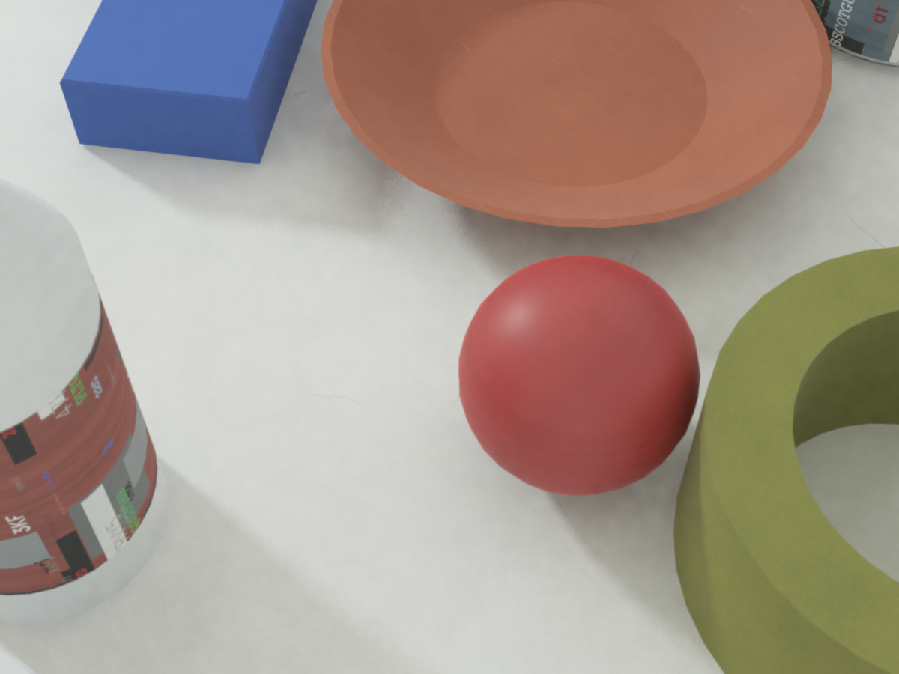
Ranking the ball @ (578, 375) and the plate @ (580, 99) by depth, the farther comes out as the plate.
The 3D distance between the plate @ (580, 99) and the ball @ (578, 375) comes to 14.7 cm.
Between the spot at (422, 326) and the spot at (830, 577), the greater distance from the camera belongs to the spot at (422, 326).
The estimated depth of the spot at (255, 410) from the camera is 32.5 cm.
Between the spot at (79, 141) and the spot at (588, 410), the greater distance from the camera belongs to the spot at (79, 141).
